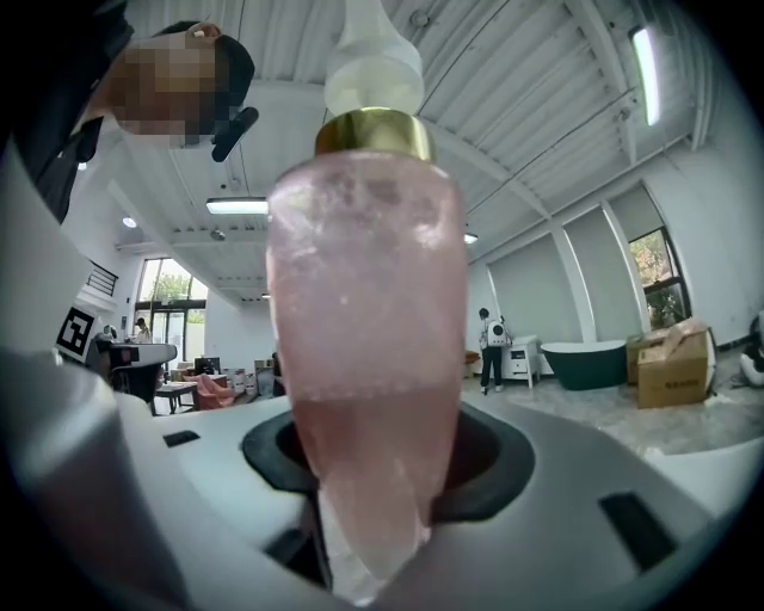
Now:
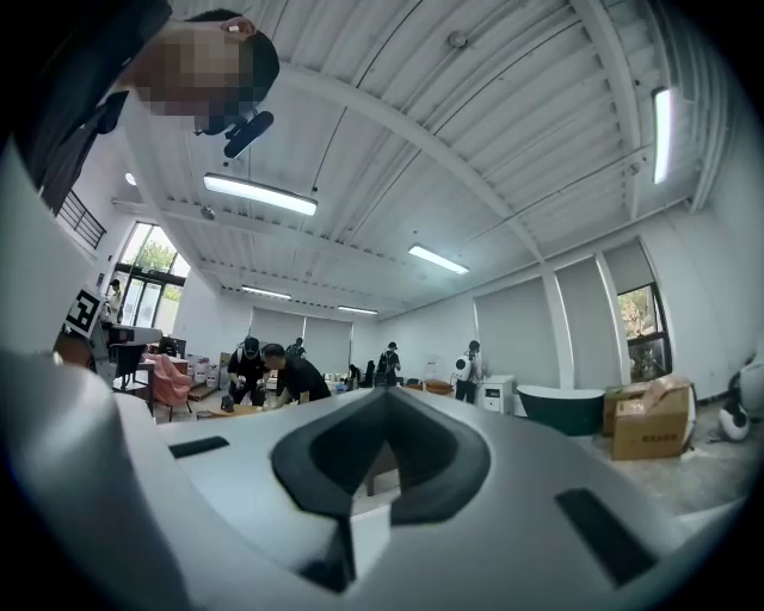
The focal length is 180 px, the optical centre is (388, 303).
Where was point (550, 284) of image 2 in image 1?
[561, 240]
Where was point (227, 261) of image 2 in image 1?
[243, 275]
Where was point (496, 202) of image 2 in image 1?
[491, 167]
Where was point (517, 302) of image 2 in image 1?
[530, 262]
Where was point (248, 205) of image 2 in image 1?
[253, 219]
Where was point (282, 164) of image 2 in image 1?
[277, 173]
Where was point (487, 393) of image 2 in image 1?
[513, 355]
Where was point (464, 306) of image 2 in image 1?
[479, 273]
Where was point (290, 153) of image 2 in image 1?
[283, 161]
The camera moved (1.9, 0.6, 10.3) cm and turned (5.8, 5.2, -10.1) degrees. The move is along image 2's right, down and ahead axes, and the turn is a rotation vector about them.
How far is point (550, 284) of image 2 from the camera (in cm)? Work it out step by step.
In image 1: (561, 240)
Lens distortion: too large to triangulate
Estimated depth ≈ 251.7 cm
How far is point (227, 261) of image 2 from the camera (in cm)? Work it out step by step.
In image 1: (243, 275)
Lens distortion: too large to triangulate
Estimated depth ≈ 298.8 cm
